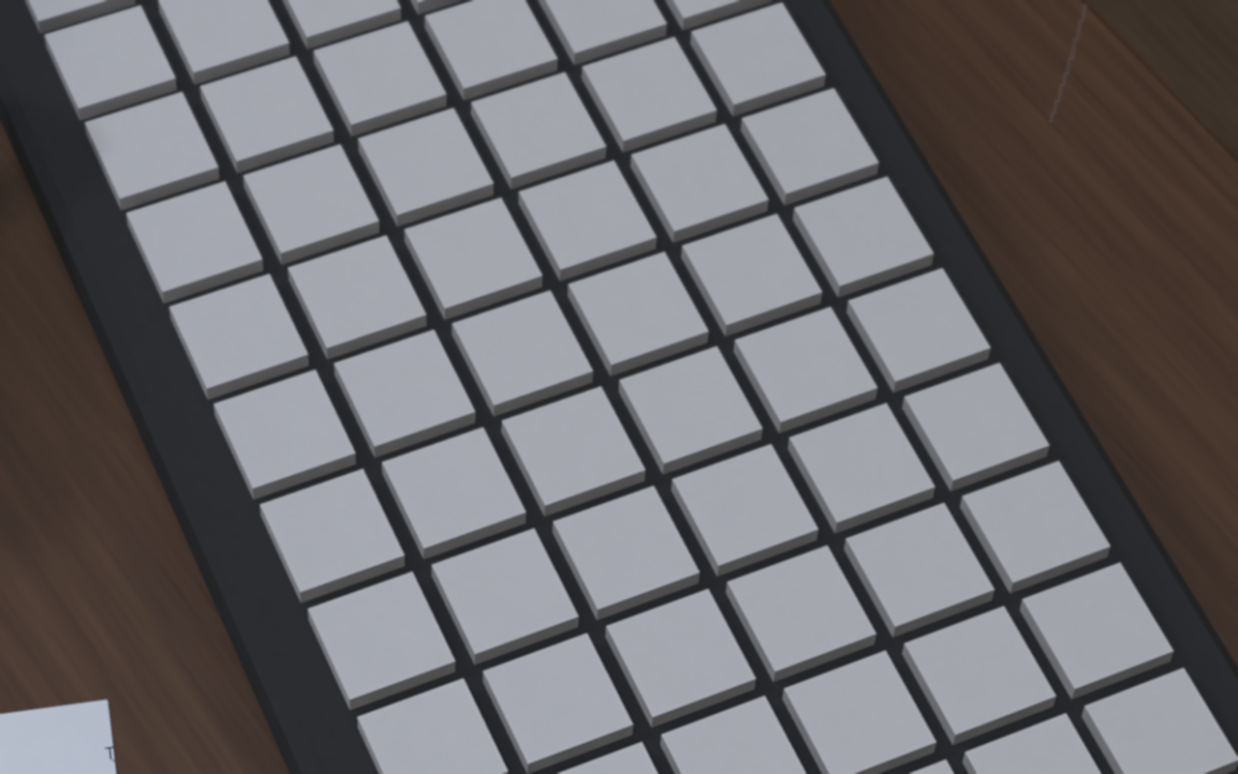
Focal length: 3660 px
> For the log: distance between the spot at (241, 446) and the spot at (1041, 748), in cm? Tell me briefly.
Around 12 cm.
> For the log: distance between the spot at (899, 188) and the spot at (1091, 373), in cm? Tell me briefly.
Around 4 cm.
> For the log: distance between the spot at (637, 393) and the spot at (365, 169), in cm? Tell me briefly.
Around 6 cm.
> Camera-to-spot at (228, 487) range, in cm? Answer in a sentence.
It's roughly 53 cm from the lens.
